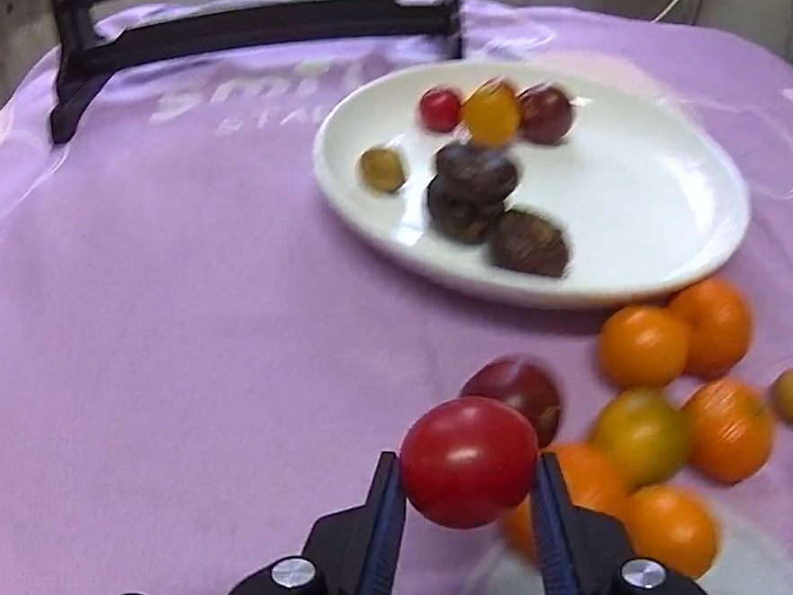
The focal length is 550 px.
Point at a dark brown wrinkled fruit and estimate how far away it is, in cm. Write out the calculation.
Location: (526, 244)
Opposite edges: (489, 234), (569, 250)
Span in the image = √((569 - 489)² + (250 - 234)²) = 82 px
True span ≈ 3.8 cm
Distance from the camera = focal length · true span / span in the image = 550 · 3.8 / 82 = 25.5 cm
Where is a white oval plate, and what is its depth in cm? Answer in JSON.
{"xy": [645, 195], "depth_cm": 32.8}
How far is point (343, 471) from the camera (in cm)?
20.2
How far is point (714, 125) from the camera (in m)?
0.405
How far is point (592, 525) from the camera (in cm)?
8.9
